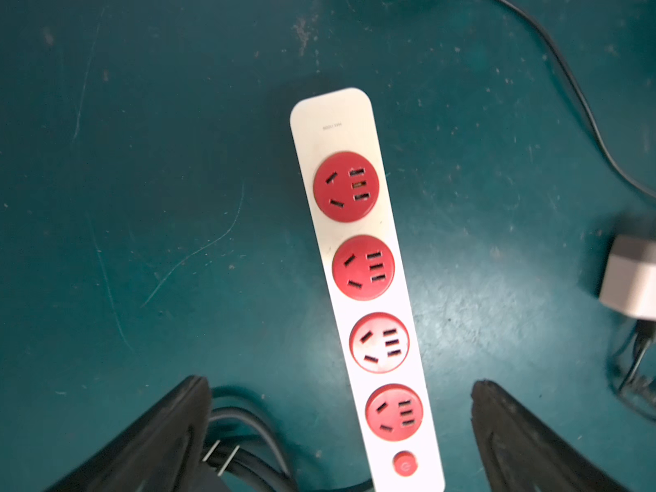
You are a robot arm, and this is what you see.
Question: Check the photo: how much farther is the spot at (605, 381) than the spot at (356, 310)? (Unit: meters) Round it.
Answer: 0.03 meters

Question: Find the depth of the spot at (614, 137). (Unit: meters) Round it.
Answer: 0.16 meters

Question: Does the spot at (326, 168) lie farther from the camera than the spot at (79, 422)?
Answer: no

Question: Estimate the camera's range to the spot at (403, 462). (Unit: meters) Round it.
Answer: 0.17 meters

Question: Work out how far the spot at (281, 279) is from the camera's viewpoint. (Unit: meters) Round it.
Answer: 0.19 meters

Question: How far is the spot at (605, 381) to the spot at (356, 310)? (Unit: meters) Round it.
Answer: 0.19 meters

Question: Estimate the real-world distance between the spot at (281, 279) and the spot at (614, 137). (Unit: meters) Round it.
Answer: 0.23 meters

